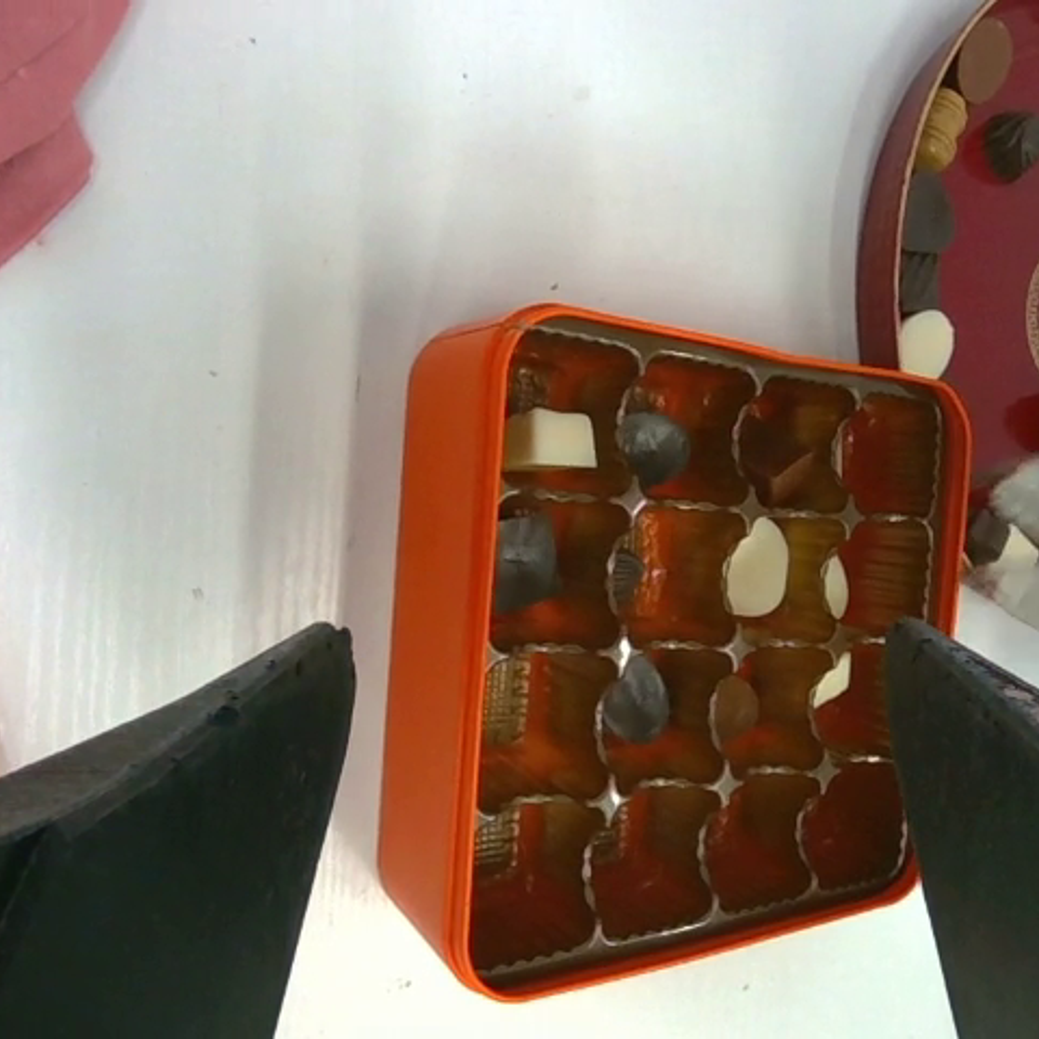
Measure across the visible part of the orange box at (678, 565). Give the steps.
True span ≈ 18.4 cm
Edges: (651, 968), (695, 335)
Span in pixels = √((695 − 651)² + (968 − 335)²) = 635 px
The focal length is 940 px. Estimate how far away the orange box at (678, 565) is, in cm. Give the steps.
Depth = focal length × true span / span in pixels = 940 × 18.4 / 635 = 27.2 cm
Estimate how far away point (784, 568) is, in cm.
32.1
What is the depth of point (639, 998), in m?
0.338
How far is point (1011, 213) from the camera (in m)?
0.417
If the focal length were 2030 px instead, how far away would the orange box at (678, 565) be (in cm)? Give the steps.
Depth = focal length × true span / span in pixels = 2030 × 18.4 / 635 = 58.8 cm
